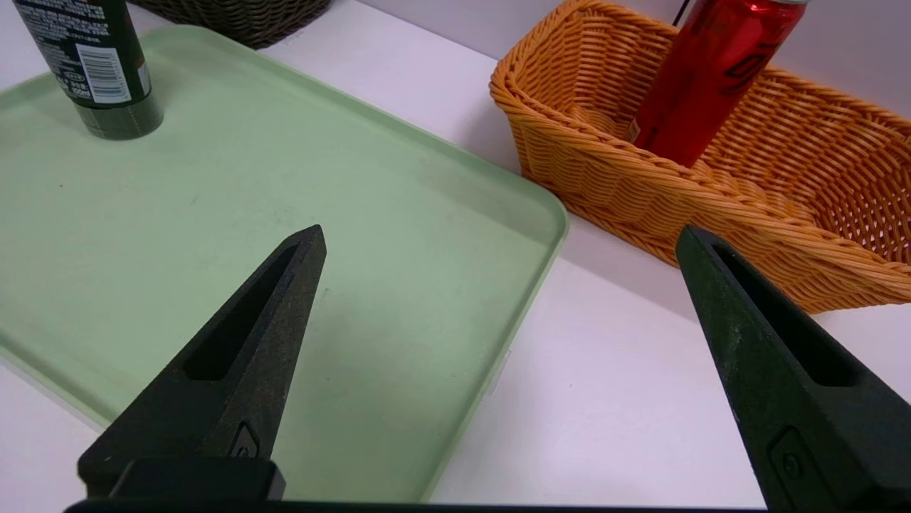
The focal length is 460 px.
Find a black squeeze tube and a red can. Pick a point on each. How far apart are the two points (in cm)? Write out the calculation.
Black squeeze tube: pixel (83, 34), depth: about 26.5 cm
Red can: pixel (735, 30), depth: about 26.1 cm
Offset in the image plane: about 37.5 cm
Depth offset = 26.5 - 26.1 = 0.4 cm
Total distance = sqrt(offset in the image plane^2 + depth offset^2) = sqrt(37.5^2 + 0.4^2) = 37.5 cm
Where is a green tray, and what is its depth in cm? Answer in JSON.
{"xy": [144, 219], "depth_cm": 28.1}
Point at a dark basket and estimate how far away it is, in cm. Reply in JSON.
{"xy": [257, 22], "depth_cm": 39.4}
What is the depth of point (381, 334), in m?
0.259
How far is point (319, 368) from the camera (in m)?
0.241
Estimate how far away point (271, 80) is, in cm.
38.4
